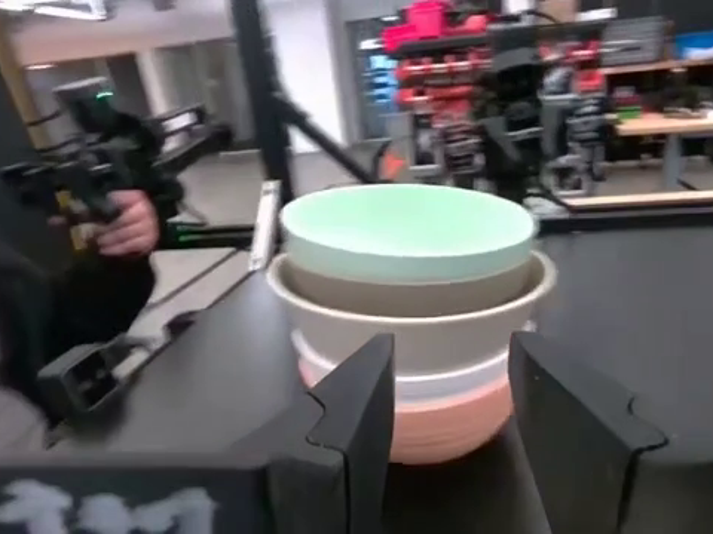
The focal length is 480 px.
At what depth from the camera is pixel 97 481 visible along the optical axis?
0.117ft

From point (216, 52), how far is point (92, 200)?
4.099 m

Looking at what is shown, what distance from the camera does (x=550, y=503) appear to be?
7.9cm

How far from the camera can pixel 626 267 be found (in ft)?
1.696

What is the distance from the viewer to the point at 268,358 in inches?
18.63

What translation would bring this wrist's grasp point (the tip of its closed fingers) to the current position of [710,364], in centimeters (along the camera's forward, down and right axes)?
(23.1, 5.6, 25.1)

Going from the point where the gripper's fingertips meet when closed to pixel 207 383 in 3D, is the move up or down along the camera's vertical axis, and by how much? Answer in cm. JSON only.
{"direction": "down", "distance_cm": 8.9}

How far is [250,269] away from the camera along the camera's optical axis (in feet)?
2.359

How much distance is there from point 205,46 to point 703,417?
454.1cm

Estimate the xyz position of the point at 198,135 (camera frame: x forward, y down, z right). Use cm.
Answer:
(80.9, -21.6, -25.7)

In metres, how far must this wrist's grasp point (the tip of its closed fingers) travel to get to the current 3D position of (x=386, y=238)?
0.212

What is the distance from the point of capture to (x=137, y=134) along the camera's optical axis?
57.9 centimetres

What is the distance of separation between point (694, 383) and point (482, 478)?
0.179 metres

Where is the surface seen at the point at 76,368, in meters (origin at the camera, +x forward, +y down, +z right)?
(0.421, 0.086, -0.234)

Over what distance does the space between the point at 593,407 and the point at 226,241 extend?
82.8cm

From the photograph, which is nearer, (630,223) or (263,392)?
(263,392)

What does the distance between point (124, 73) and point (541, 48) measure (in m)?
4.565

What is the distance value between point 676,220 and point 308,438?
73.4 centimetres

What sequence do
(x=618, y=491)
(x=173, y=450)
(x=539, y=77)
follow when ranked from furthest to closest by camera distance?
(x=539, y=77) → (x=173, y=450) → (x=618, y=491)

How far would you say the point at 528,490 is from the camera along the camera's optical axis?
27.1cm

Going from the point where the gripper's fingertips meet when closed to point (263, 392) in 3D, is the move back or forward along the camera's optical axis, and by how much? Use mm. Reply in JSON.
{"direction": "forward", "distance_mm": 312}

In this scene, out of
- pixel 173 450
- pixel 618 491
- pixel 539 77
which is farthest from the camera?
pixel 539 77

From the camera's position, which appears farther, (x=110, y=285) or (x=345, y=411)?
(x=110, y=285)

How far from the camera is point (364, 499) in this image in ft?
0.228

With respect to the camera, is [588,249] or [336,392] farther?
[588,249]

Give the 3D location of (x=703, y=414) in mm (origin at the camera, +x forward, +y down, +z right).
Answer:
(296, 99, 232)

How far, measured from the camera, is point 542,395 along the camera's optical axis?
8.1cm
